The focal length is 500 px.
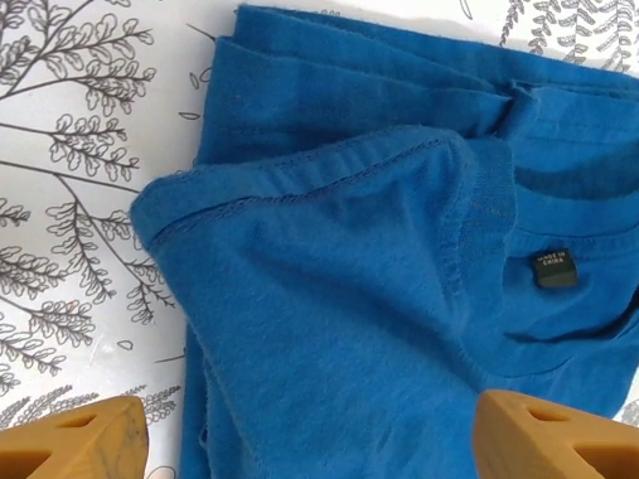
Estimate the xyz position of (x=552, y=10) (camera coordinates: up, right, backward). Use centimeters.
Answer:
(8.2, 8.3, -17.8)

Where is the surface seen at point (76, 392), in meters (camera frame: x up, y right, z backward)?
(-0.039, -0.061, -0.122)

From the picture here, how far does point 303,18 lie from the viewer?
12.1cm

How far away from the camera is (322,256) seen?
4.44 inches

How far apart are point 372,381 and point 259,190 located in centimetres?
6.0

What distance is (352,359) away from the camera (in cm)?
12.4

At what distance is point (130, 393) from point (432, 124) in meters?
0.114

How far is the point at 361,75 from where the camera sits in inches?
5.08

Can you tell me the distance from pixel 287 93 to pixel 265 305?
0.051 m

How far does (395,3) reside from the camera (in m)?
0.139

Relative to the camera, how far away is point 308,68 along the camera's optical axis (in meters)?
0.119

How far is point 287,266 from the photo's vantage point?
0.110m

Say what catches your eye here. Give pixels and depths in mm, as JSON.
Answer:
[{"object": "blue cloth", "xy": [343, 310], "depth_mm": 121}]

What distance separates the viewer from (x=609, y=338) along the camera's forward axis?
0.767ft

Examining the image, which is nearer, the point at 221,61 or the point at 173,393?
the point at 221,61

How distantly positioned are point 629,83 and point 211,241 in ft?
0.668

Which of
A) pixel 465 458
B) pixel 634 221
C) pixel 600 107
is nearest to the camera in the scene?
pixel 465 458

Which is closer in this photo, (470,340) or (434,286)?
(434,286)
